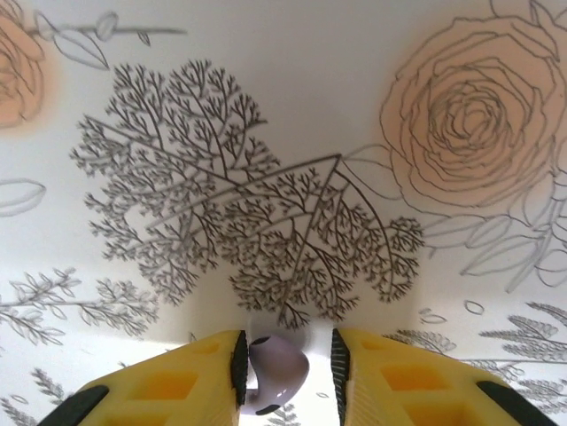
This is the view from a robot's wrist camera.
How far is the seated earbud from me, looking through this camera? 8.9 cm
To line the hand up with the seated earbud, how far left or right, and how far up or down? 0.3 cm left, 0.2 cm down
